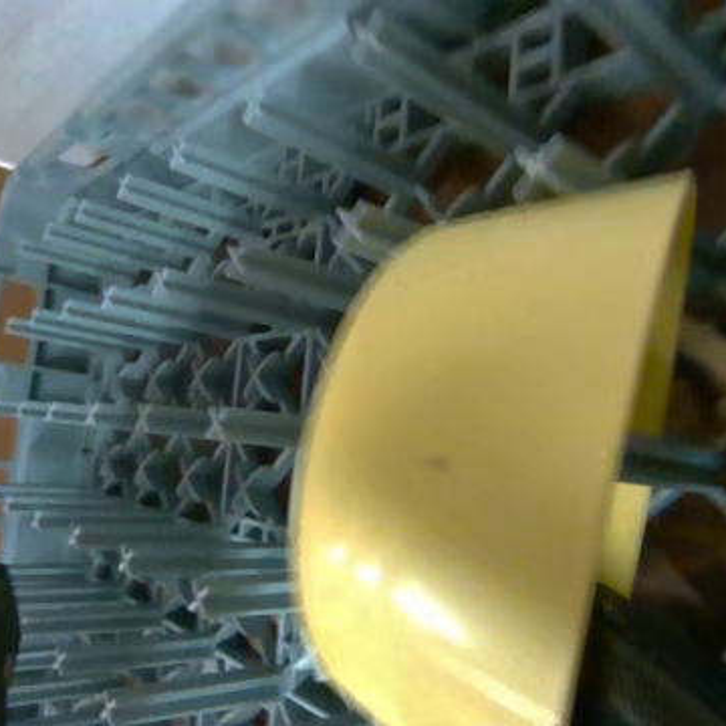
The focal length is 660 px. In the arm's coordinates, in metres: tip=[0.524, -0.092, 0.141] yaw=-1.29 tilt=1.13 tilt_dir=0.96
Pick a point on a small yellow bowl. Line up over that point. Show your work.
Small yellow bowl: at (480, 444)
Where the gripper would land: (342, 596)
Gap right in the image ≈ 0.029 m
Gap up in the image ≈ 0.020 m
Image right, in the arm's axes = (cos(yaw), sin(yaw)) = (cos(-1.29), sin(-1.29)) = (0.277, -0.961)
Image up, in the arm's axes = (-sin(yaw), cos(yaw)) = (0.961, 0.277)
Move = gap right * image right + gap up * image up = 0.029 * (0.277, -0.961) + 0.020 * (0.961, 0.277) = (0.027, -0.022) m
Goal = tip + move = (0.524, -0.092) + (0.027, -0.022) = (0.551, -0.114) m
Distance to move = sqrt(0.027^2 + (-0.022)^2) = 0.035 m
Lined up before the move (within 0.02 m)? 0.035 >= 0.02, so no
